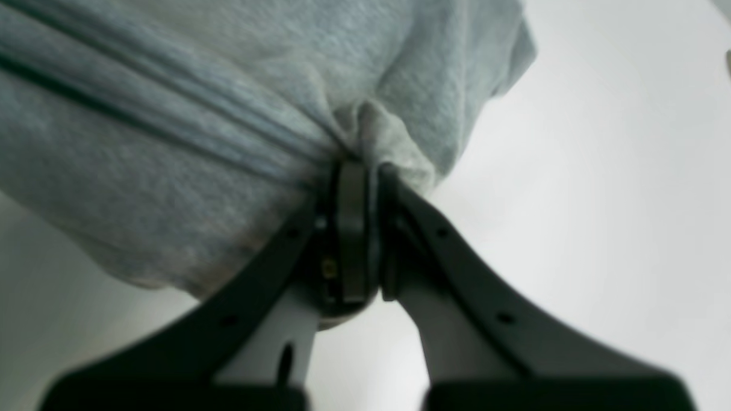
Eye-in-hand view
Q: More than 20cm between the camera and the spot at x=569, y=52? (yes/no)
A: yes
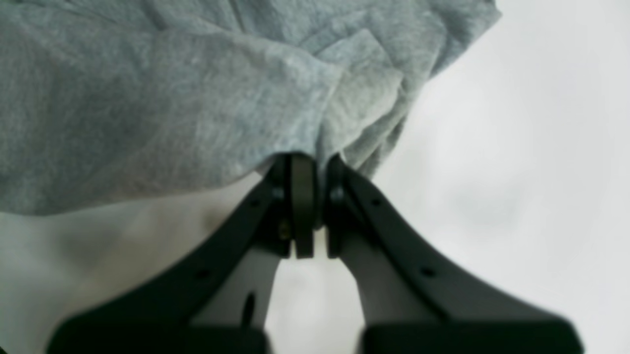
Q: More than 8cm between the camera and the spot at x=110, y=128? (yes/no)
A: yes
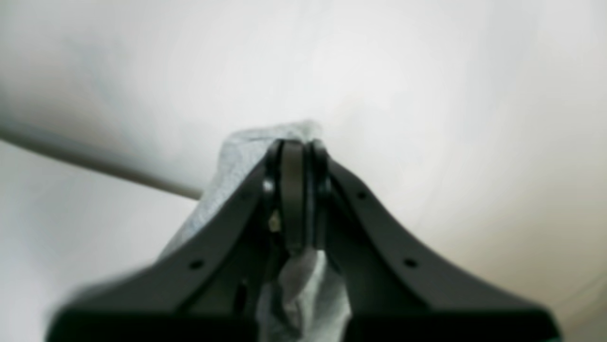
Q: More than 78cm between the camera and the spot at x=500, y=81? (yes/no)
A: no
